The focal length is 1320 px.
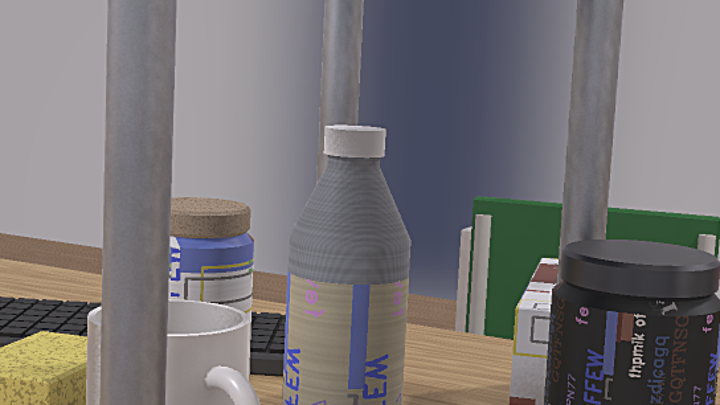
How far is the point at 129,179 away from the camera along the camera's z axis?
1.330 feet

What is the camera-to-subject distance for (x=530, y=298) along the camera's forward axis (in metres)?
0.767

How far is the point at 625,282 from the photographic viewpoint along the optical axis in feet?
1.779

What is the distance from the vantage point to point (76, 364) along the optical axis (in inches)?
30.21

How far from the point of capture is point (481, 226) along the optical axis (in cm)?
231.4

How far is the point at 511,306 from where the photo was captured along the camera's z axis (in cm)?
232.8

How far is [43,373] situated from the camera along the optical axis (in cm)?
74.4

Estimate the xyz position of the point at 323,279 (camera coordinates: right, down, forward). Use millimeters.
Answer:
(-17, 37, 630)

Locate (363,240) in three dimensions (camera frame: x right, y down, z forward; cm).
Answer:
(0.2, 1.8, 62.7)

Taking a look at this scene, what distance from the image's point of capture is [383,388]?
2.107 ft

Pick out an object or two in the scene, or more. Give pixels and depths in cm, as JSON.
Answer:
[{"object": "jar", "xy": [629, 397], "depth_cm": 54.4}, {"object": "bottle", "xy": [346, 327], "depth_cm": 63.1}, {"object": "sponge", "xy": [24, 387], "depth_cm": 73.8}]

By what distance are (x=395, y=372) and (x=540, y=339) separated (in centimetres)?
12.5
